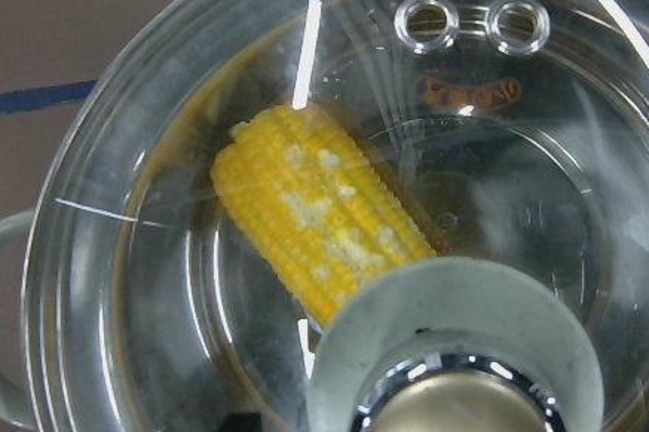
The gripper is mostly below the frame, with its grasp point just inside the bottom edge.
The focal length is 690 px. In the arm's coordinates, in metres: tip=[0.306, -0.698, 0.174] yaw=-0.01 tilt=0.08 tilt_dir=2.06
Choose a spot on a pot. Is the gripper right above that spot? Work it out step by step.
Pot: at (505, 25)
Going straight down, the gripper lands at: (468, 422)
Gap right in the image ~ 0.015 m
Gap up in the image ~ 0.100 m
Image right, in the arm's axes = (cos(yaw), sin(yaw)) = (cos(-0.01), sin(-0.01)) = (1.000, -0.010)
Image up, in the arm's axes = (-sin(yaw), cos(yaw)) = (0.010, 1.000)
Move = gap right * image right + gap up * image up = 0.015 * (1.000, -0.010) + 0.100 * (0.010, 1.000) = (0.016, 0.100) m
Target = tip + move = (0.306, -0.698) + (0.016, 0.100) = (0.322, -0.598) m
Length of the move = sqrt(0.016**2 + 0.100**2) = 0.101 m
Lined up (within 0.02 m)? 0.101 >= 0.02, so no
